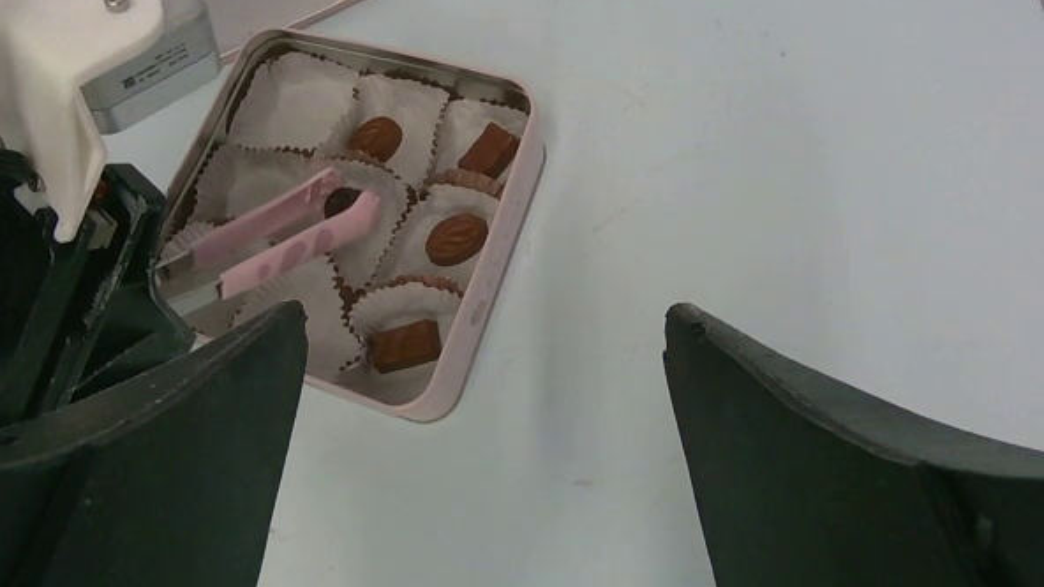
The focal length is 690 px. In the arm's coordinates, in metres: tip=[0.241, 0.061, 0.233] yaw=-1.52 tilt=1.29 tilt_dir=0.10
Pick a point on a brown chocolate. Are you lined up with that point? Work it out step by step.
Brown chocolate: pixel (492, 150)
Spot straight below the gripper: (561, 439)
Error right in the picture ≈ -0.029 m
Error up in the picture ≈ 0.152 m
Picture right, in the arm's axes = (cos(yaw), sin(yaw)) = (cos(-1.52), sin(-1.52)) = (0.051, -0.999)
Picture up, in the arm's axes = (-sin(yaw), cos(yaw)) = (0.999, 0.051)
Move = error right × picture right + error up × picture up = -0.029 × (0.051, -0.999) + 0.152 × (0.999, 0.051) = (0.150, 0.037) m
New position = tip + move = (0.241, 0.061) + (0.150, 0.037) = (0.391, 0.098) m
Length of the move = √(0.150² + 0.037²) = 0.154 m
Lined up (within 0.02 m)? 0.154 ≥ 0.02, so no
